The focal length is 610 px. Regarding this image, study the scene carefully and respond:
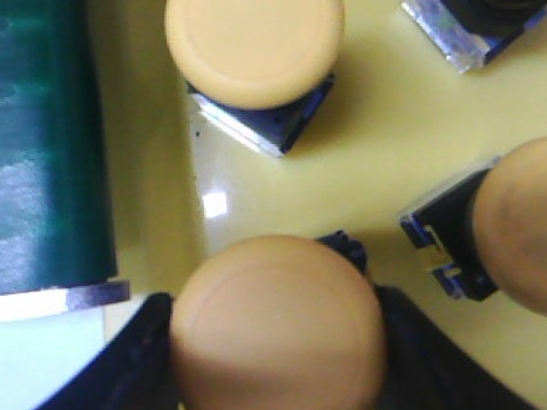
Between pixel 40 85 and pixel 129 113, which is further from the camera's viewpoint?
pixel 129 113

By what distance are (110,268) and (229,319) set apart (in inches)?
1.98

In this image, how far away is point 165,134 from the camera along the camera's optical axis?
0.199 m

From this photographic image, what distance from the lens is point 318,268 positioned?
103mm

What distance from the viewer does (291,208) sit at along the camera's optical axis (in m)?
0.203

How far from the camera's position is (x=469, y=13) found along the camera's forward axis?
0.180 m

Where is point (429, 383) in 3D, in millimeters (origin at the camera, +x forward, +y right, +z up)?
(82, 20, -23)

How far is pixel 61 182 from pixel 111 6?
0.066 metres

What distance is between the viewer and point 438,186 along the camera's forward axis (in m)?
0.204

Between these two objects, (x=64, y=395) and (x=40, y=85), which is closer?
(x=64, y=395)

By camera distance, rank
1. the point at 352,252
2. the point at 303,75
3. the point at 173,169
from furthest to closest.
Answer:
1. the point at 173,169
2. the point at 352,252
3. the point at 303,75

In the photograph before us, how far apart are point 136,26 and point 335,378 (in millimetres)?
131

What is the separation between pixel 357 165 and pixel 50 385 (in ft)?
0.400

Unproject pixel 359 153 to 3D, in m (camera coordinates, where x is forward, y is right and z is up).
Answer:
(0.205, 0.029, 0.017)

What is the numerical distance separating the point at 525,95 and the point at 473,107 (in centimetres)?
1.8

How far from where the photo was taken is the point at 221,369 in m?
0.097

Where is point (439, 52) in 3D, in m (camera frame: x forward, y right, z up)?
(0.208, 0.057, 0.052)

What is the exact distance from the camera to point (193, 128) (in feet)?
0.667

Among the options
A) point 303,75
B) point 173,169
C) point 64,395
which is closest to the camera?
point 64,395

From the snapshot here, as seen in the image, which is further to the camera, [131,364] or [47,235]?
[47,235]

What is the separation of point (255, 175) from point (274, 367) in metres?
0.112

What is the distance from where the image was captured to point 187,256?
197 millimetres

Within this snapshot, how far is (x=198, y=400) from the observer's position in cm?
9.8
